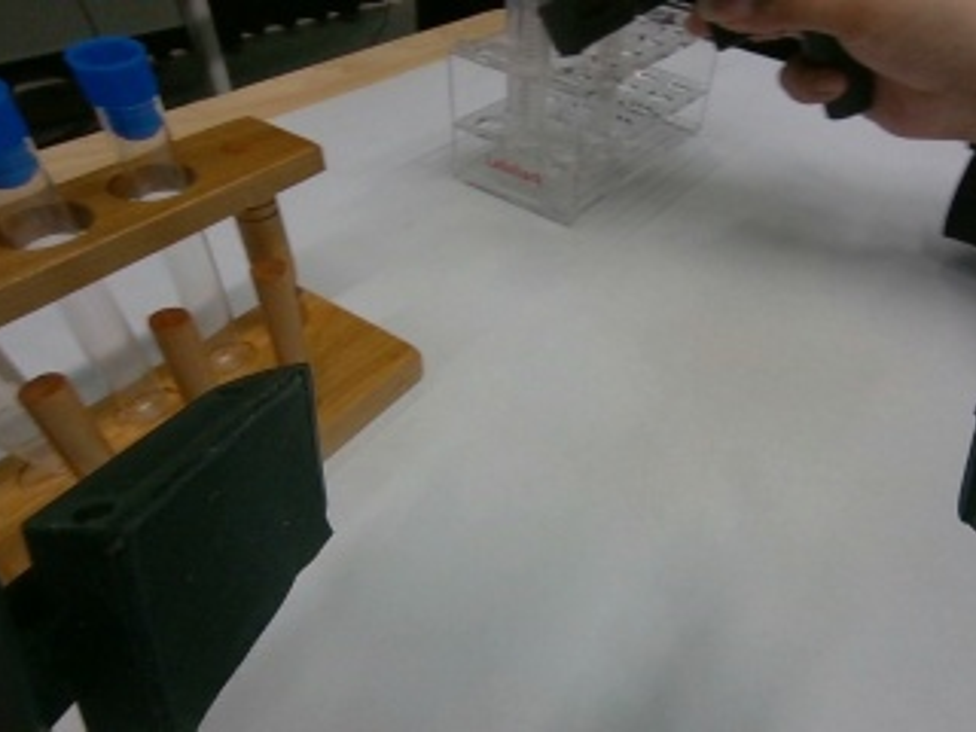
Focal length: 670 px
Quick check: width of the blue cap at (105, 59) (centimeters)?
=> approx. 1.5 cm
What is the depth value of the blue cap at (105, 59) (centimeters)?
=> approx. 16.0 cm
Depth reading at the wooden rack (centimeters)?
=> approx. 19.8 cm
